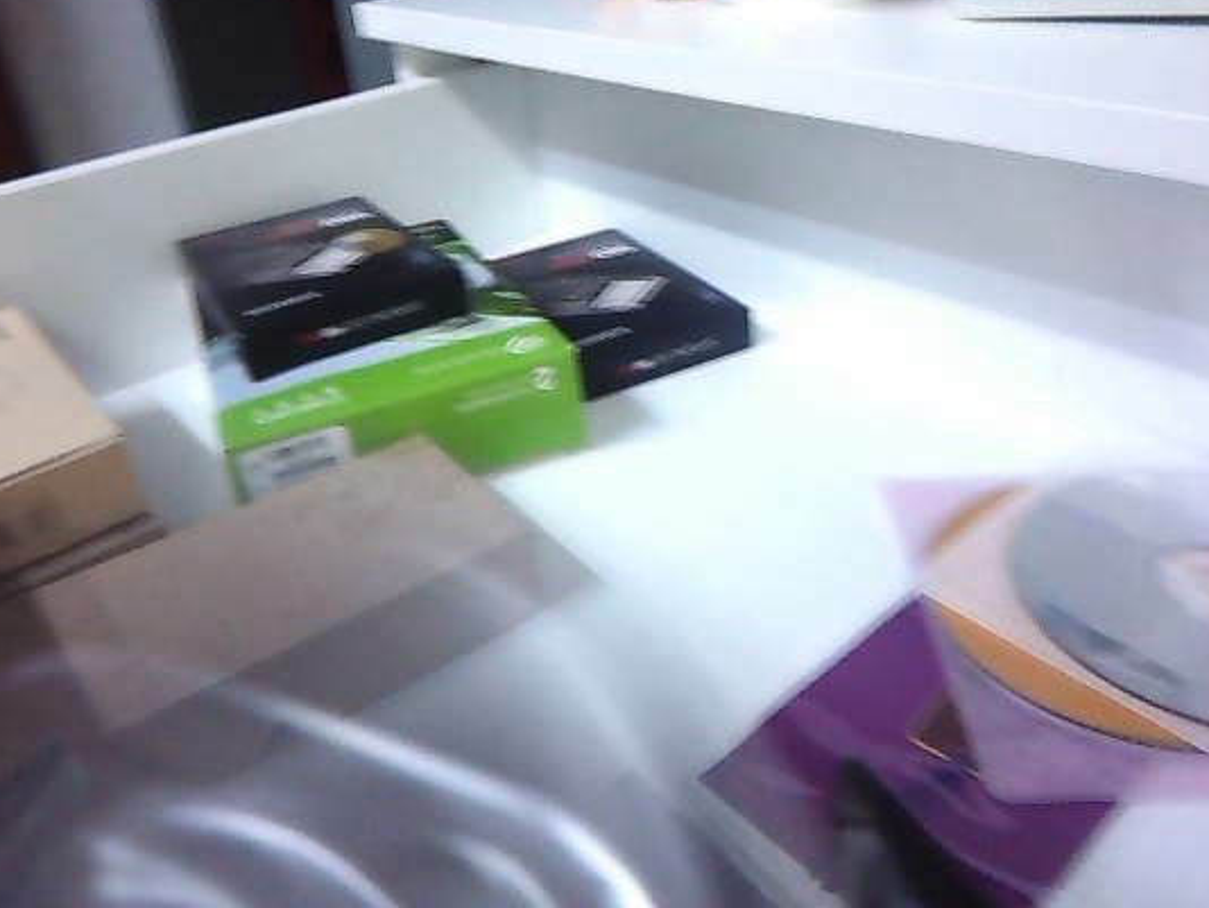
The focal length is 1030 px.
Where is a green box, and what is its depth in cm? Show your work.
Location: (485, 381)
Endpoints: (214, 393), (554, 327)
Size in the image = √((554 - 214)² + (393 - 327)²) = 346 px
True size ≈ 14.1 cm
Depth = focal length × true size / size in the image = 1030 × 14.1 / 346 = 42.0 cm
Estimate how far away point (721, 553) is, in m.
0.373
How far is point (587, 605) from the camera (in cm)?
35.5
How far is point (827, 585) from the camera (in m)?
0.352
